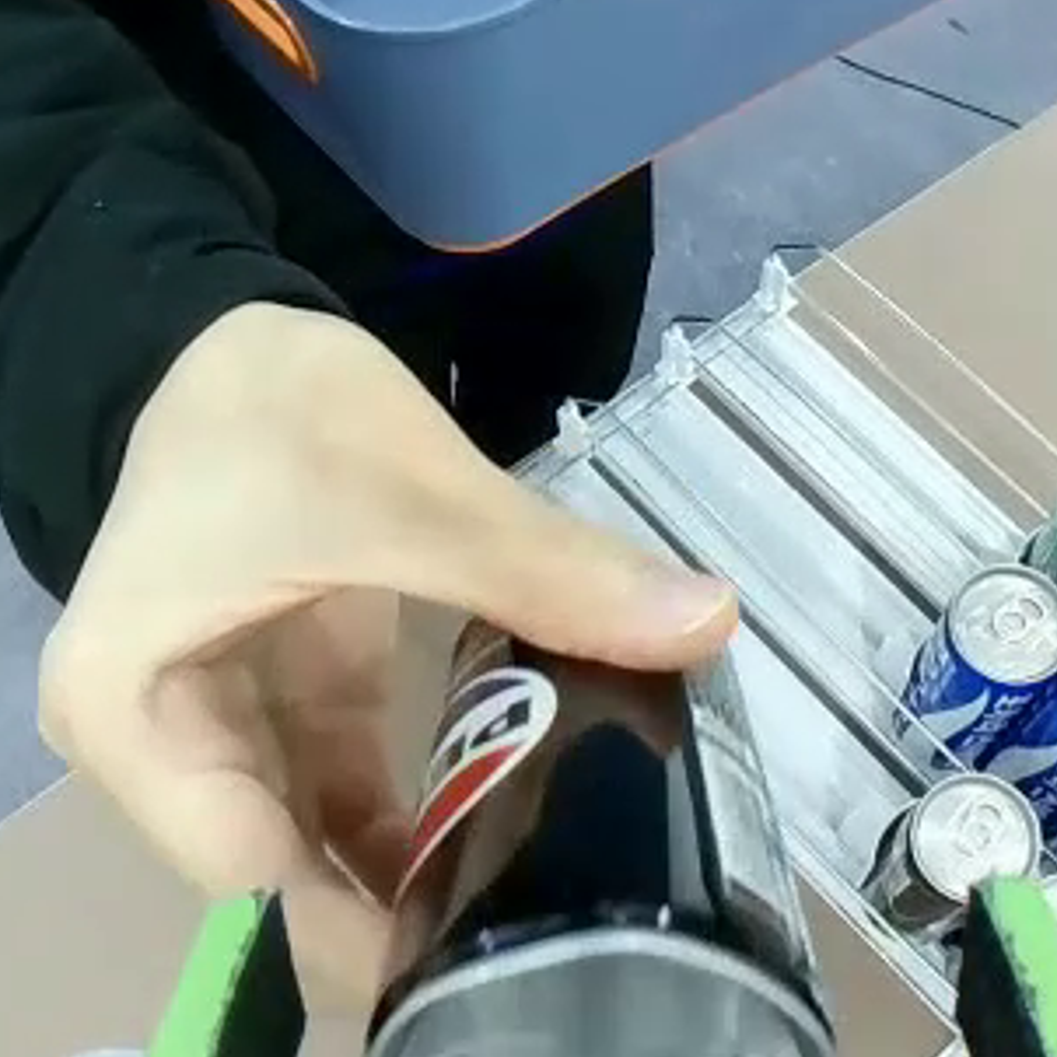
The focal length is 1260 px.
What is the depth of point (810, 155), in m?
1.98
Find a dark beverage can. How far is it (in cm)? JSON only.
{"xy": [971, 831], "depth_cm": 46.3}
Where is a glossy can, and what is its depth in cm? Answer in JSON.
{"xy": [995, 649], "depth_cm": 48.2}
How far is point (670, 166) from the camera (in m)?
1.97
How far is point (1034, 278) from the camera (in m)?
0.73
